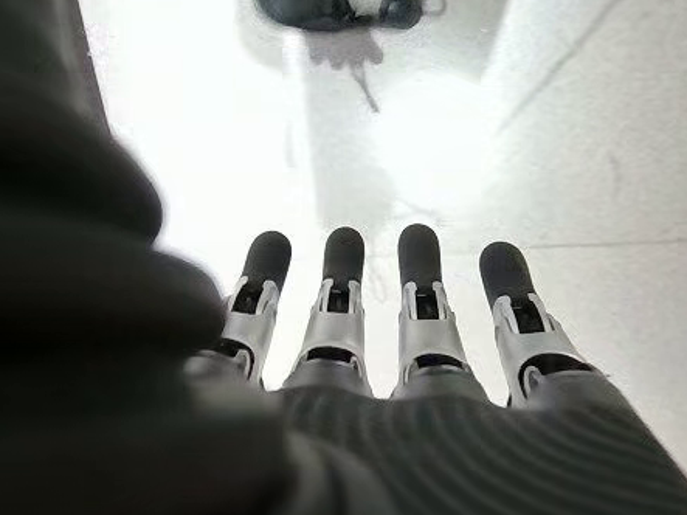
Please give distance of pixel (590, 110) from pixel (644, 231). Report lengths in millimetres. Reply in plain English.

Best guess: 139mm.

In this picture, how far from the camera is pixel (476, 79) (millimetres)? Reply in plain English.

About 441mm.

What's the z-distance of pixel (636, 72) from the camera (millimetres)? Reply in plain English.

Pixel (636, 72) sits about 413mm away.

